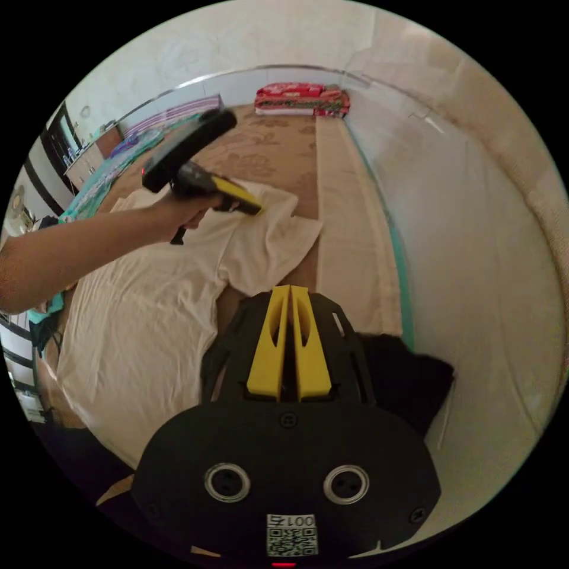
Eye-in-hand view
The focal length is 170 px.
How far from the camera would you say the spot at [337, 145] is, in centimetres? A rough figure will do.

50 cm

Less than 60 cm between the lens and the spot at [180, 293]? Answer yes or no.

yes

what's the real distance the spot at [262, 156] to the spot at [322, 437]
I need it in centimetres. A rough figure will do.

66 cm

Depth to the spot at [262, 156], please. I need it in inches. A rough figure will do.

18 in

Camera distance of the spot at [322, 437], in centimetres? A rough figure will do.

4 cm

